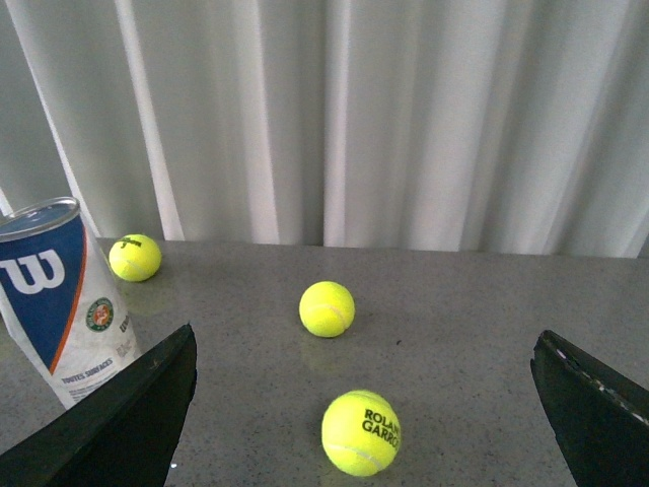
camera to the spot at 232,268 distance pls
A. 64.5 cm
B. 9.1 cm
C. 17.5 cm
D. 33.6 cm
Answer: A. 64.5 cm
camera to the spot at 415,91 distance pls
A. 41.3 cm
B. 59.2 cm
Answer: B. 59.2 cm
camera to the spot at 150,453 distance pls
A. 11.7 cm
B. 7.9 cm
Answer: B. 7.9 cm
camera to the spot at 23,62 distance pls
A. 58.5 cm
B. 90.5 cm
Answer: A. 58.5 cm
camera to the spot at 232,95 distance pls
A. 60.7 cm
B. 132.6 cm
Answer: A. 60.7 cm
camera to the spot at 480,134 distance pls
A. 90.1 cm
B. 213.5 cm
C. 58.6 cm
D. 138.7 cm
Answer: C. 58.6 cm
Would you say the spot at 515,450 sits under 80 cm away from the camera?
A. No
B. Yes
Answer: B. Yes
